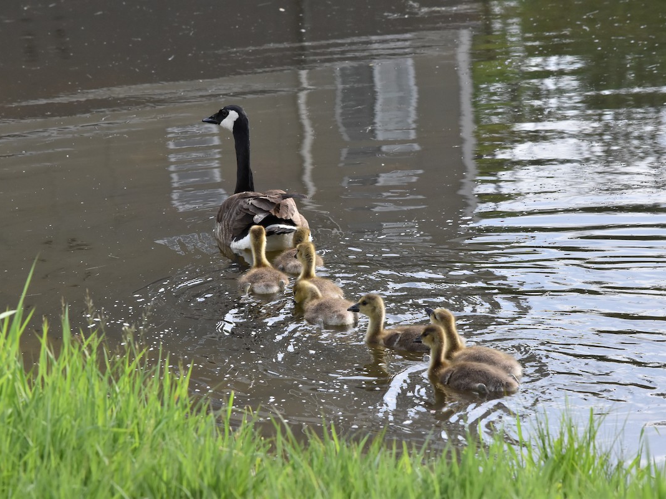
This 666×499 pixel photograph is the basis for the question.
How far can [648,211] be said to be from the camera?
17004 mm

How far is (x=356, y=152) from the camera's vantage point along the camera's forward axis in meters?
24.1

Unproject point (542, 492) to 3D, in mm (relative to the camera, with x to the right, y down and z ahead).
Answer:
(774, 900, 6665)

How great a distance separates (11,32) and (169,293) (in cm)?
3466

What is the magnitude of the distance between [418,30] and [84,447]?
37507 millimetres

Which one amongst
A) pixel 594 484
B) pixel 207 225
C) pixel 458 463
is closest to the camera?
pixel 594 484

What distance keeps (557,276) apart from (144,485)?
770 centimetres

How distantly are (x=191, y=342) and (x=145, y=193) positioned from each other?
939 cm

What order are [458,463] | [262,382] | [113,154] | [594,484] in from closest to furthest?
1. [594,484]
2. [458,463]
3. [262,382]
4. [113,154]

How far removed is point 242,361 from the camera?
11.9 metres

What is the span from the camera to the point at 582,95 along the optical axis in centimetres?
2890

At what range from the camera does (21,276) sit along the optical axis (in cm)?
1637

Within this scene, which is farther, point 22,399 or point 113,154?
point 113,154

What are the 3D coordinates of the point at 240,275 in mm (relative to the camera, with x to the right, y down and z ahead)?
(-830, 235, 16120)

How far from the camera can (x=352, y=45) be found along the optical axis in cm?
4125

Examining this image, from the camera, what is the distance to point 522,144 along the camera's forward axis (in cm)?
2347

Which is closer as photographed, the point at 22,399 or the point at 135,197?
the point at 22,399

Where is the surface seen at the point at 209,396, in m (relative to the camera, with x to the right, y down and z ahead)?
(-0.74, 0.88, 10.82)

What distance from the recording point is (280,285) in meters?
15.3

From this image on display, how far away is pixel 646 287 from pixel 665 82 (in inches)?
662

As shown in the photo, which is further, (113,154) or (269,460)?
(113,154)

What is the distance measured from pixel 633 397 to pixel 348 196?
10356 mm

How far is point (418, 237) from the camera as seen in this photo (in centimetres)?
1682
